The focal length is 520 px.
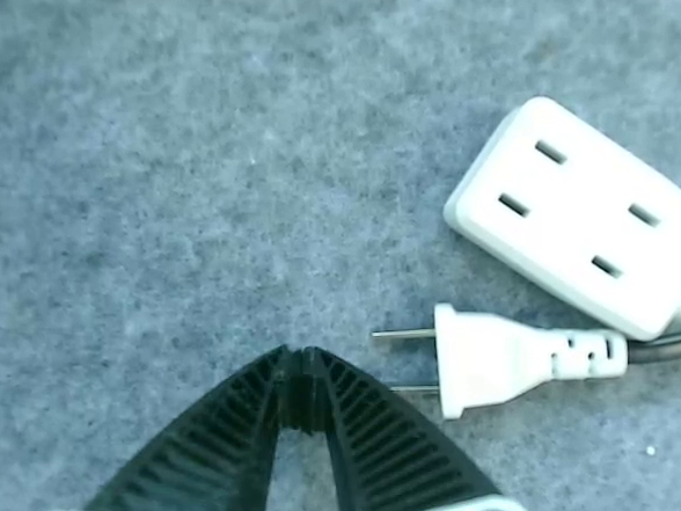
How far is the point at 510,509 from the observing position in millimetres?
74

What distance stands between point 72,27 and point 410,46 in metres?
0.079

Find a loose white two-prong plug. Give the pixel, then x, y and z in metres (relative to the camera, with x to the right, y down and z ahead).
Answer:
(497, 358), at (0.032, 0.021, 0.107)

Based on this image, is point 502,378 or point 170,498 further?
point 502,378

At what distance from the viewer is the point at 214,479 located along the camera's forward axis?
0.269 ft

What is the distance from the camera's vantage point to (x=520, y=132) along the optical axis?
0.101 meters

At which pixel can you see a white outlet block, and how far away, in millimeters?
(591,217), 100 millimeters

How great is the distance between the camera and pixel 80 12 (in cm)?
12.4

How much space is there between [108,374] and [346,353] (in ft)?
0.186

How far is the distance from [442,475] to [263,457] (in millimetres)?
32

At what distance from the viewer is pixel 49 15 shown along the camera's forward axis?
0.408ft

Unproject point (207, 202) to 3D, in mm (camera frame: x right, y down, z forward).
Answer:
(-31, -12, 122)

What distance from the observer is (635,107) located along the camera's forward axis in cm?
11.6

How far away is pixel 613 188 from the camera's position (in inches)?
3.95

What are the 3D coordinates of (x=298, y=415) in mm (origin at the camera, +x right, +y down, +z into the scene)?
(-9, 34, 112)

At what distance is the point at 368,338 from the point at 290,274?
0.93 inches

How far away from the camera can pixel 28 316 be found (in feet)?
0.411

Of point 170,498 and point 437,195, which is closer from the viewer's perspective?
point 170,498
